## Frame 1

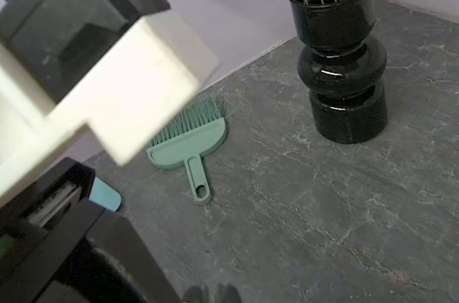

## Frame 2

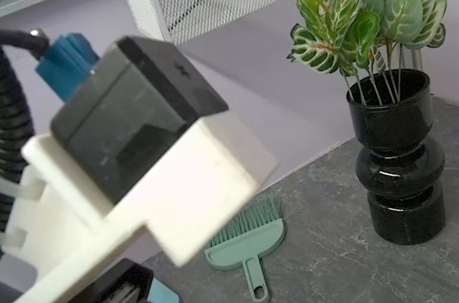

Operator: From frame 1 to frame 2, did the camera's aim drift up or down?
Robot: up
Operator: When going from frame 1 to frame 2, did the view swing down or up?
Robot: up
